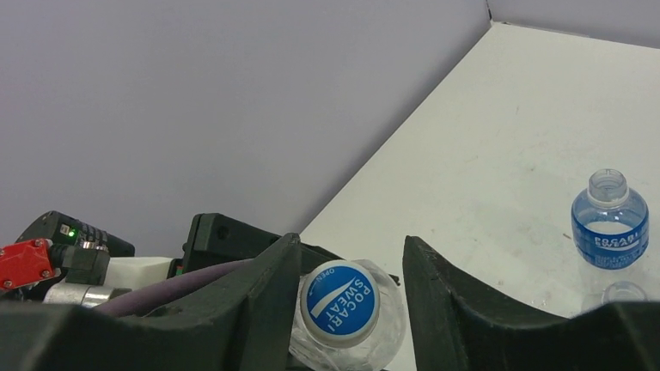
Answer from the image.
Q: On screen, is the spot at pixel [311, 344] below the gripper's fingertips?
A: Yep.
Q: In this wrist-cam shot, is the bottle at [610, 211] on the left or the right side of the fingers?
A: right
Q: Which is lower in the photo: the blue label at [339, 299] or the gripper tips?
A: The blue label at [339, 299].
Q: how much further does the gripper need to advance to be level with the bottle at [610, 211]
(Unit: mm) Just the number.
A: 115
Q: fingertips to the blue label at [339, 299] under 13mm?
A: Nope.
